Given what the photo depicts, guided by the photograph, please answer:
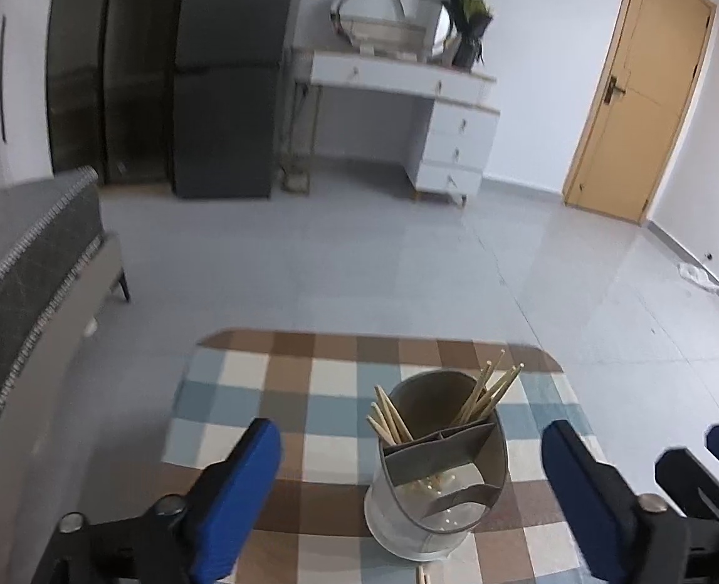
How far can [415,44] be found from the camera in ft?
5.816

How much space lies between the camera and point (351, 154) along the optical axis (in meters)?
2.215

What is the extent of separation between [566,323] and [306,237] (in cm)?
105.7

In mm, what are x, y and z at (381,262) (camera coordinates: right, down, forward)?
(81, -111, 1447)

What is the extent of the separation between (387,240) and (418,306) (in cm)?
43.4

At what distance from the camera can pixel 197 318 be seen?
3.552ft

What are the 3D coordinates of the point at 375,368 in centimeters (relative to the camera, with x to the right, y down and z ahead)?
(2.1, 10.8, 53.9)

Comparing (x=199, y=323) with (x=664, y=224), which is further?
(x=664, y=224)

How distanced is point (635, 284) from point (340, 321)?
5.217 feet

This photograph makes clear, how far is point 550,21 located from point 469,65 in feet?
2.185

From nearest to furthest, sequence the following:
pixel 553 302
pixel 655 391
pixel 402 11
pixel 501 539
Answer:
1. pixel 501 539
2. pixel 655 391
3. pixel 553 302
4. pixel 402 11

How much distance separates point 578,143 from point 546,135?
26.7 centimetres

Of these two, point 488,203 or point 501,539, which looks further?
point 488,203

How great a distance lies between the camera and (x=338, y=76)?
1.484m

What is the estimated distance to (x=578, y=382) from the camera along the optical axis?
1042mm

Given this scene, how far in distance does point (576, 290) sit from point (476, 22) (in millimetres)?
1455

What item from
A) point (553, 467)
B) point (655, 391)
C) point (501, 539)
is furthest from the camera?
point (655, 391)

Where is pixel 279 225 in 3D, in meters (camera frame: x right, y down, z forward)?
(-0.341, -0.283, 1.598)

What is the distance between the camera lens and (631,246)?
83.15 inches

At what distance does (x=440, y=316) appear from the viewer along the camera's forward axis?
1.229m

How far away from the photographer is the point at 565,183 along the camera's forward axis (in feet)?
7.836

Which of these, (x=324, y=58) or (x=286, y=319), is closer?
(x=286, y=319)

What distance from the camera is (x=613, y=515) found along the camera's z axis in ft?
0.200
